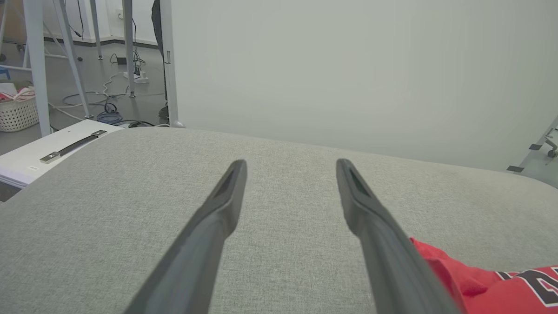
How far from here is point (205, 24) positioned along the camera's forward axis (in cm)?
57.0

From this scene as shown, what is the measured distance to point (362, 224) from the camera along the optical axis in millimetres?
77

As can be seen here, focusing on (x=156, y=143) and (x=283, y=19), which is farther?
(x=283, y=19)

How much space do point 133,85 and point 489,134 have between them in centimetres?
182.1

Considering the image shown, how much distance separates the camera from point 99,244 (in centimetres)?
23.0

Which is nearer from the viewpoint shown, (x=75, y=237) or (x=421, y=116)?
(x=75, y=237)

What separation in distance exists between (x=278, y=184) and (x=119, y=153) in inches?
10.43

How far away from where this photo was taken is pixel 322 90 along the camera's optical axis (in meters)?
0.636

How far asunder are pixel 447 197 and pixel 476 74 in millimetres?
435

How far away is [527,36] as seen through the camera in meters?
0.523

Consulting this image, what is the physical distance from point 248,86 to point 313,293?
0.557m

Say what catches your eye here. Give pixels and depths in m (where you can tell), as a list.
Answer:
- garment (496, 290): 0.198 m
- woven basket (13, 115)

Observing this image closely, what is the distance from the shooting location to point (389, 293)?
0.187ft

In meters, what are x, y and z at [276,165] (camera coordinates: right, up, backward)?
(-0.004, -0.014, -0.380)

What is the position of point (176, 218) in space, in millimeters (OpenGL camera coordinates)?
(-120, -72, -267)

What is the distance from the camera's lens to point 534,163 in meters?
0.718

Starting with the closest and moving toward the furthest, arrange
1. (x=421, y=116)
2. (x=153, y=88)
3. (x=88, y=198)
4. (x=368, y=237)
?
(x=368, y=237), (x=88, y=198), (x=421, y=116), (x=153, y=88)

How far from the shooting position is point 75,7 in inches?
81.22
